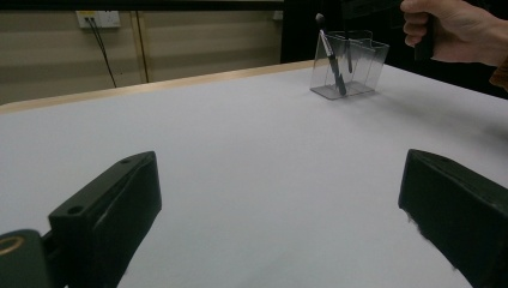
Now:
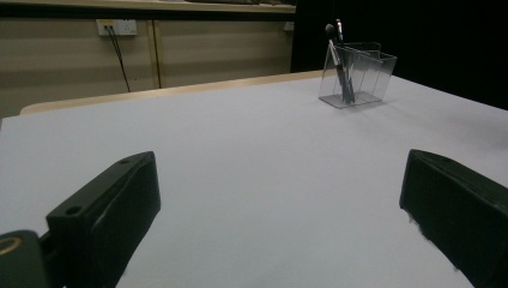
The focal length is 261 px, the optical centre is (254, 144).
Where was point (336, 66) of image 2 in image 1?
[328, 56]
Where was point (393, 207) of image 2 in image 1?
[391, 205]
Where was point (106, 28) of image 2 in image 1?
[86, 20]
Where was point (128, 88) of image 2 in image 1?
[114, 83]
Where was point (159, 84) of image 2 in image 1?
[147, 78]
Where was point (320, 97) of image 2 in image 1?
[312, 89]
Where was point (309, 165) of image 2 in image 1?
[303, 160]
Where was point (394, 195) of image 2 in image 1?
[392, 192]
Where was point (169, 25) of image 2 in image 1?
[154, 16]
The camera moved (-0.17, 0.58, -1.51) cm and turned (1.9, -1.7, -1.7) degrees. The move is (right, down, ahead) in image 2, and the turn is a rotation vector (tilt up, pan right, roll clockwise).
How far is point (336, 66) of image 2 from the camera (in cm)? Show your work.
In image 1: (328, 56)
Lens distortion: small
With the camera's turn undone = (328, 56) rotated by (-1.9, 1.7, 1.7) degrees = (338, 67)
Disparity in x = 338 - 336 = 2 px, too small to triangulate
Depth by eye ~ 44.8 cm
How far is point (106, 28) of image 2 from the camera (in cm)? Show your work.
In image 1: (86, 20)
Lens distortion: small
With the camera's turn undone = (86, 20) rotated by (-1.9, 1.7, 1.7) degrees = (103, 28)
Disparity in x = 103 - 106 = -3 px, too small to triangulate
Depth by eye ~ 122.1 cm
